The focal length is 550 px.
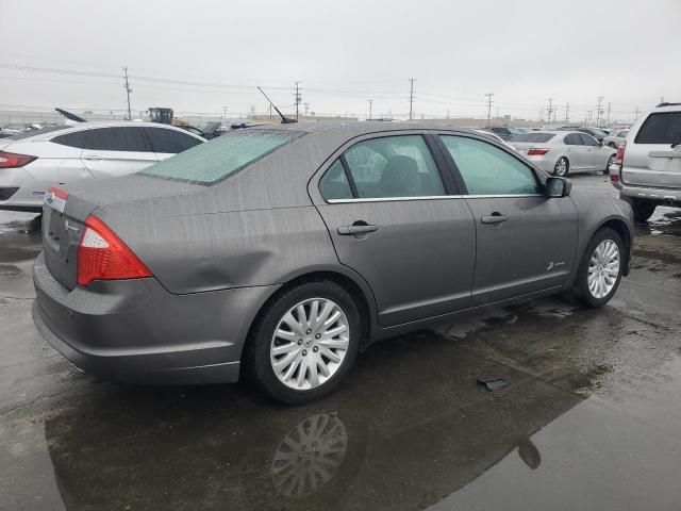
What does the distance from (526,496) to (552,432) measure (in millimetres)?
598

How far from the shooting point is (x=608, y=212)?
4.68 m

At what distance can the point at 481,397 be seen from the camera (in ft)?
10.6

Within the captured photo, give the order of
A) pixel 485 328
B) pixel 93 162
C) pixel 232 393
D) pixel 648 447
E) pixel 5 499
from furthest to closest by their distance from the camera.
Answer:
pixel 93 162
pixel 485 328
pixel 232 393
pixel 648 447
pixel 5 499

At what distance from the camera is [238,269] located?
2721 mm

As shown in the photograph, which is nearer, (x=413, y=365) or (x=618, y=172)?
(x=413, y=365)

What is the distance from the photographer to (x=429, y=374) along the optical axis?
3547 mm

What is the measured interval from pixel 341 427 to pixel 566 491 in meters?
1.11

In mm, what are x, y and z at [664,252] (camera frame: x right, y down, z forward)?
(4155, -34, 7062)

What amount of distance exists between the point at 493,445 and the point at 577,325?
2061 mm

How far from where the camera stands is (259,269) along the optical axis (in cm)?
278

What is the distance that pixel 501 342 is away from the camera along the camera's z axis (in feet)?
13.4

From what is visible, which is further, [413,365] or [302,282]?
[413,365]

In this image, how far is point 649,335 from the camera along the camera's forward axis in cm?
421

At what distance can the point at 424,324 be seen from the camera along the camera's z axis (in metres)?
3.60

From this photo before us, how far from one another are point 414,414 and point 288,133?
5.95 feet

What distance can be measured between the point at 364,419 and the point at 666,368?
7.00ft

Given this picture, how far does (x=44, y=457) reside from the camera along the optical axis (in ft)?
8.55

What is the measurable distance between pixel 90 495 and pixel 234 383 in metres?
1.16

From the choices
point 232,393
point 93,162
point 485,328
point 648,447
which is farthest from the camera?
point 93,162

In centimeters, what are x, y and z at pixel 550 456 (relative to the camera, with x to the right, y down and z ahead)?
(102, 97, 267)

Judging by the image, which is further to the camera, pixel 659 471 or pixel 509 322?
pixel 509 322

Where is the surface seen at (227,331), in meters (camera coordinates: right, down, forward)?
(-0.56, 0.38, 2.73)
